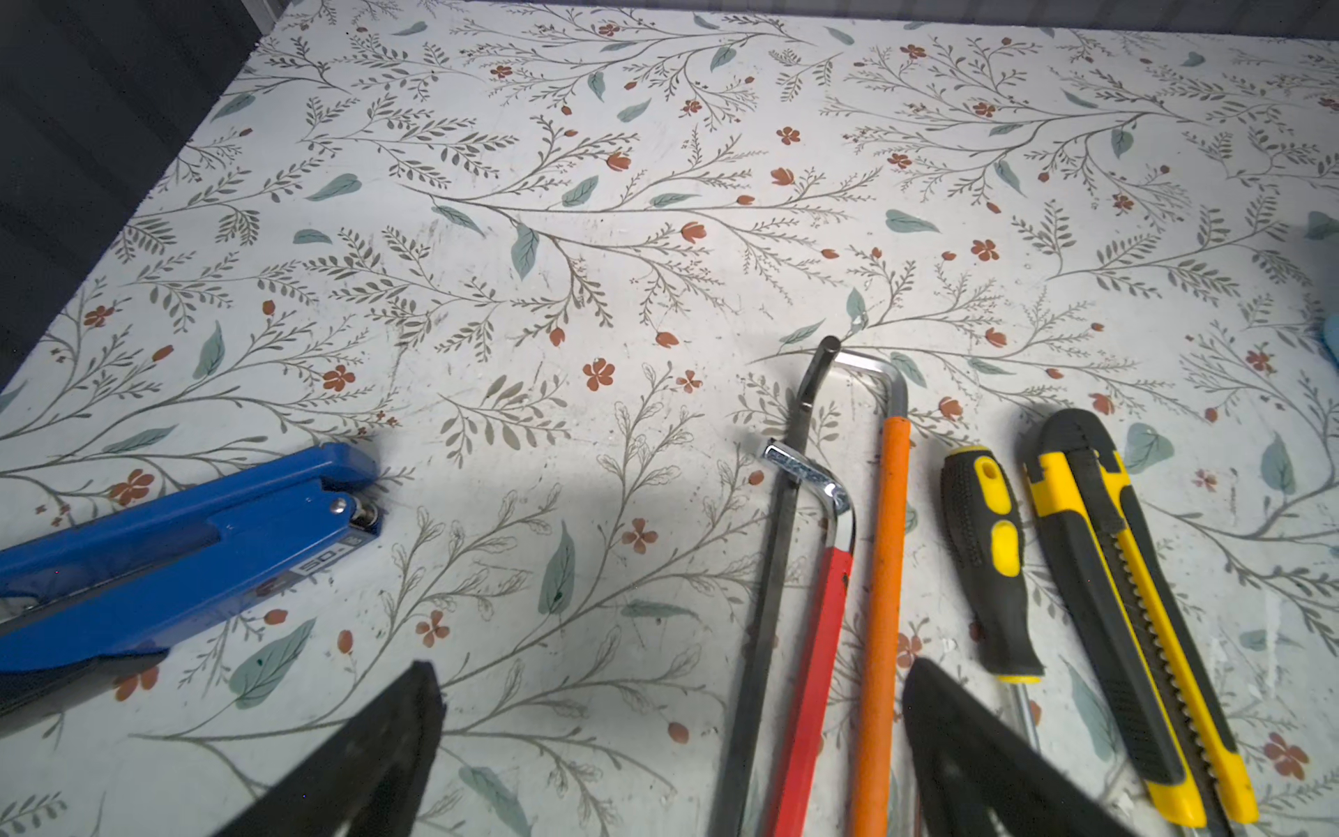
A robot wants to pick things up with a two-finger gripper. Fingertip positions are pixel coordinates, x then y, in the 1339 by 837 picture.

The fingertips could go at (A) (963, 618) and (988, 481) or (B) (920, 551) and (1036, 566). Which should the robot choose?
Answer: B

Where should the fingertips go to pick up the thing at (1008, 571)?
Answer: [[928, 561], [1033, 559]]

